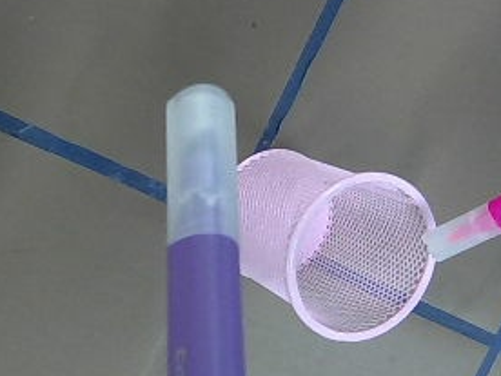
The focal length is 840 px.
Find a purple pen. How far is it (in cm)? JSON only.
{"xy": [204, 342], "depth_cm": 16.0}
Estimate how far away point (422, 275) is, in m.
0.450
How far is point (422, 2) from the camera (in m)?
0.525
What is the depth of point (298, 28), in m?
0.500
